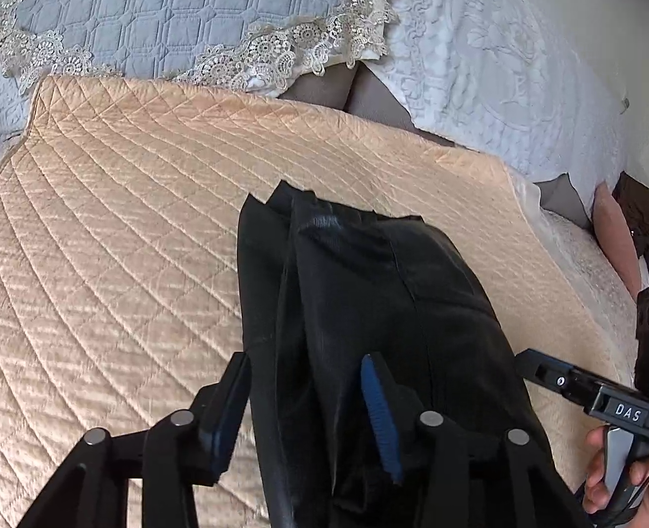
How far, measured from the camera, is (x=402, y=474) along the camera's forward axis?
0.194 feet

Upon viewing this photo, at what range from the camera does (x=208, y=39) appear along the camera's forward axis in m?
0.32

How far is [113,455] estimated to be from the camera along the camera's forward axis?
55mm

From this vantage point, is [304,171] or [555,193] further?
[555,193]

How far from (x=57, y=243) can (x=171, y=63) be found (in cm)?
31.1

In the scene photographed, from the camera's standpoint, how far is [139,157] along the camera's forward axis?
0.28 m

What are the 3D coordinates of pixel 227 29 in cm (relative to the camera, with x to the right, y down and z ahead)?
(-12.8, -33.4, 32.2)

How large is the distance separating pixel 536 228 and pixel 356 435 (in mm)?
617

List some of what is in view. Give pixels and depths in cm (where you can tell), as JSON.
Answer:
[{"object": "peach quilted bedspread", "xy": [120, 258], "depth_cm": 18.9}, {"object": "pale blue lace-edged pillow", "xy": [170, 14]}]

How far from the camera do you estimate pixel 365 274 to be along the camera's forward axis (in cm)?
15.6

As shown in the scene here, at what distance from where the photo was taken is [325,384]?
12.1 cm

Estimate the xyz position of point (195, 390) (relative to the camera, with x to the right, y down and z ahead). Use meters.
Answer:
(-0.070, 0.069, 0.147)

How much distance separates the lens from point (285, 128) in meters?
0.43

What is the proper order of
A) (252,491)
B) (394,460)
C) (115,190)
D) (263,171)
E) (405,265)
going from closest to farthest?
(394,460) < (252,491) < (405,265) < (115,190) < (263,171)

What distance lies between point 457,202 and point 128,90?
51.7cm

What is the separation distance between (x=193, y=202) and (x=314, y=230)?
15.5 centimetres

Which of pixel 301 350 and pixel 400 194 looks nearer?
pixel 301 350

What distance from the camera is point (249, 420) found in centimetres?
14.6
